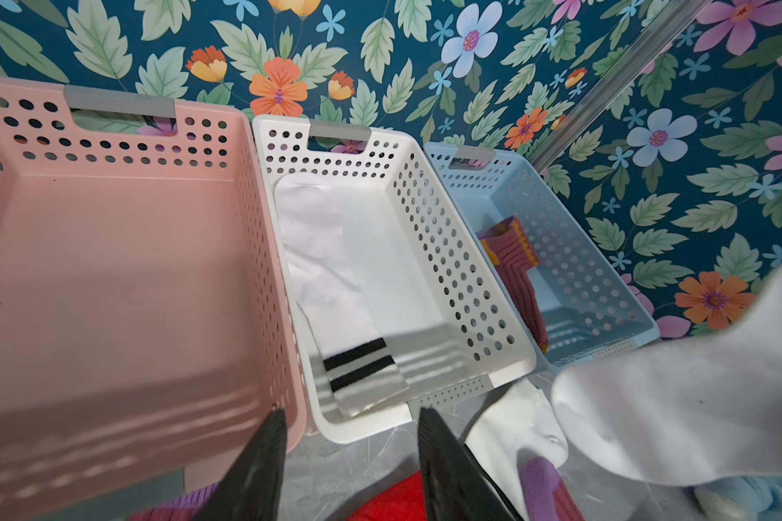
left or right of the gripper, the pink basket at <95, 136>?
left
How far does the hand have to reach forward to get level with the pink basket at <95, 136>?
0.230 m
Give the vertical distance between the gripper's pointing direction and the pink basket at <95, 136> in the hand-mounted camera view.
up 0.053 m
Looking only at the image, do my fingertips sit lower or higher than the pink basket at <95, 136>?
lower
